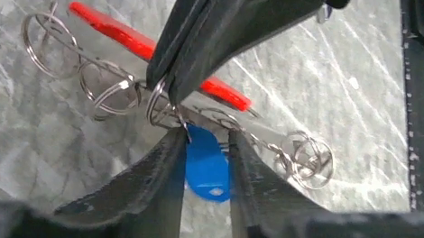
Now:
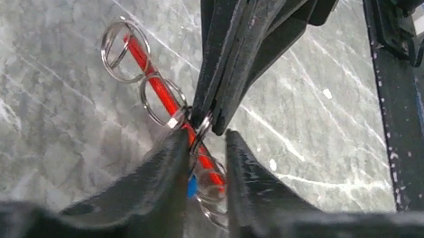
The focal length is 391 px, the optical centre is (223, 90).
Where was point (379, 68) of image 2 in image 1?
[409, 59]
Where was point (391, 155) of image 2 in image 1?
[411, 156]
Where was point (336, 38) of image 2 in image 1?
[368, 22]
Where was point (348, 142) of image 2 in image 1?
[370, 139]
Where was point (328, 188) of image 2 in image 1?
[345, 188]
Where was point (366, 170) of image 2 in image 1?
[385, 171]
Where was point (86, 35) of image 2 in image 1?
out of view
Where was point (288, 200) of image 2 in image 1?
on the gripper
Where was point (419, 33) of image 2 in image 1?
out of view
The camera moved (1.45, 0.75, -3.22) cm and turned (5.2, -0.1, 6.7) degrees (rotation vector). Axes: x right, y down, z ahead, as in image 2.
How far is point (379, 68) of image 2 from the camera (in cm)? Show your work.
Same point in image 1: (409, 59)
Lens distortion: small
With the camera's turn undone = (409, 59) rotated by (-5.2, 0.1, -6.7) degrees = (406, 73)
Disparity in x = 406 − 379 = 27 px
Pixels from centre = 406 − 223 = 183 px
Depth = (focal length × move right − pixels from centre × move ahead) ÷ disparity = (391 × 1.45 − 183 × (-3.22)) ÷ 27 = (566.95 − (-589.26)) ÷ 27 = 1156.21 ÷ 27 = 42.8 cm
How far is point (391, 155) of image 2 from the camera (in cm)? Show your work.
Same point in image 1: (411, 156)
Lens distortion: small
With the camera's turn undone = (411, 156) rotated by (-5.2, 0.1, -6.7) degrees = (424, 170)
Disparity in x = 424 − 391 = 33 px
Pixels from centre = 424 − 223 = 201 px
Depth = (focal length × move right − pixels from centre × move ahead) ÷ disparity = (391 × 1.45 − 201 × (-3.22)) ÷ 33 = (566.95 − (-647.22)) ÷ 33 = 1214.17 ÷ 33 = 36.8 cm
